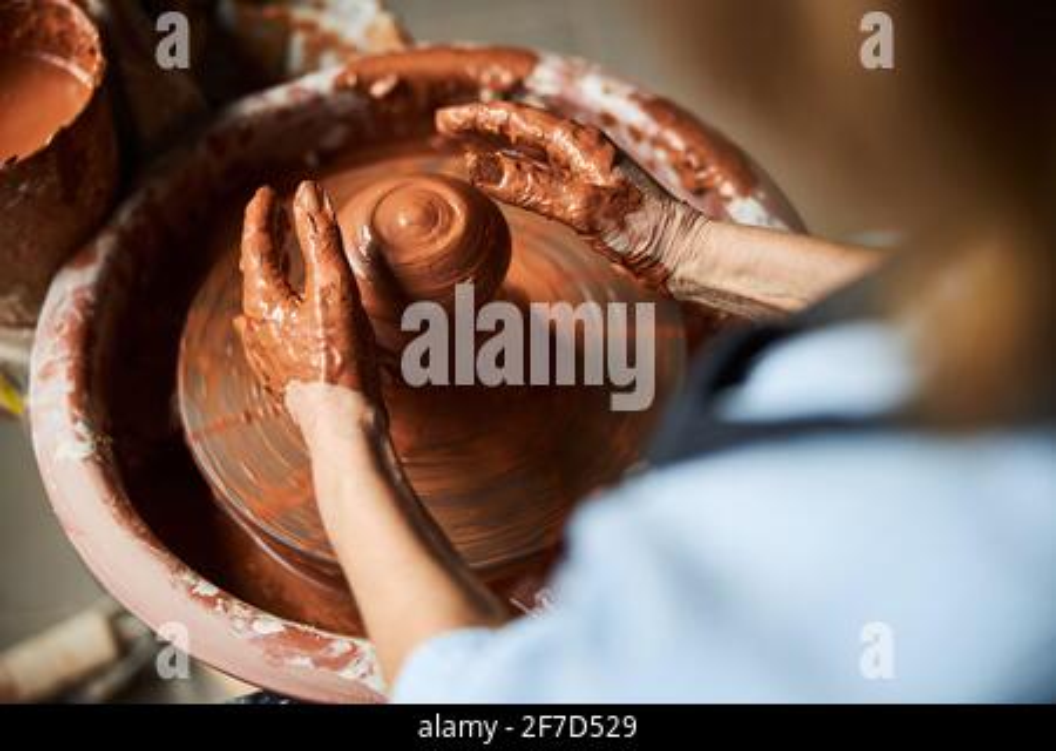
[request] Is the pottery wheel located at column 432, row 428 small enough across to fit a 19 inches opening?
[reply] Yes.
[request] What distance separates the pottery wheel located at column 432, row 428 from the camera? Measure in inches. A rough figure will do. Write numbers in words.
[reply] Forty-three inches.
